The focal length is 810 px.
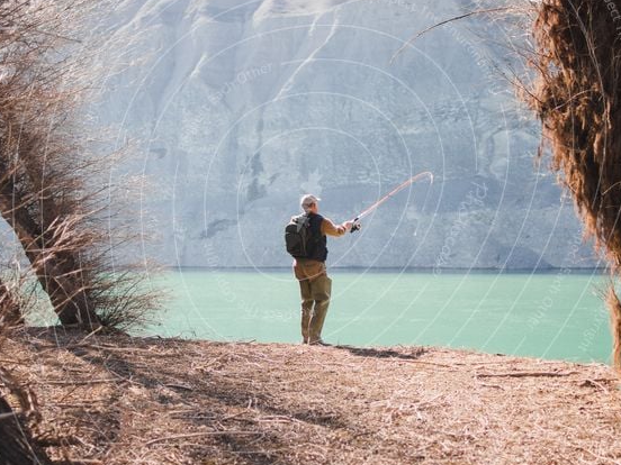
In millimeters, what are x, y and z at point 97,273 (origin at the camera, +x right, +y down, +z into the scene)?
(-2760, 531, 10438)

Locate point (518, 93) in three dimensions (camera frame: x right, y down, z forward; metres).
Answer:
(1.67, -1.12, 6.51)

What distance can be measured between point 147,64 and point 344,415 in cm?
5433

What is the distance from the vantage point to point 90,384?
6266mm

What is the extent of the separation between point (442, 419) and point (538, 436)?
694 millimetres

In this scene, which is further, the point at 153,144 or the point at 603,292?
the point at 153,144

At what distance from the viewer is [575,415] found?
6054 mm

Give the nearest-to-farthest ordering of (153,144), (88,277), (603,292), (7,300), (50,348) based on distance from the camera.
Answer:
1. (7,300)
2. (603,292)
3. (50,348)
4. (88,277)
5. (153,144)

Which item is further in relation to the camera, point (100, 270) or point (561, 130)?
point (100, 270)

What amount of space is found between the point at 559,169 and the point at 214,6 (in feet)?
195

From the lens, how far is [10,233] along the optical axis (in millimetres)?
8077

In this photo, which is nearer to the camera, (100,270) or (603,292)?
(603,292)

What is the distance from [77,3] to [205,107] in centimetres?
4620

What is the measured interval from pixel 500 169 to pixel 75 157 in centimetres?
4505

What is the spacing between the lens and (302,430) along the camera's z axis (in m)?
5.41

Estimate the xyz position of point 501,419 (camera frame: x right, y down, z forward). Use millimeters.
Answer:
(1389, 1365, 5889)

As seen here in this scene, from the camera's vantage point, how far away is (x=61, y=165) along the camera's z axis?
1035 cm

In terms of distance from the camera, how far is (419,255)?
2136 inches

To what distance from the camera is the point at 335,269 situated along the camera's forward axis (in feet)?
180

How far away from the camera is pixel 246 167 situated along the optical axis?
5314 cm

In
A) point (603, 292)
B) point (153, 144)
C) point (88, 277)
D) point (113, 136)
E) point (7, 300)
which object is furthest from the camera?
point (153, 144)

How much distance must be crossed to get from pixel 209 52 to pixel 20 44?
2049 inches

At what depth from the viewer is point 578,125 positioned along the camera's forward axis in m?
6.14
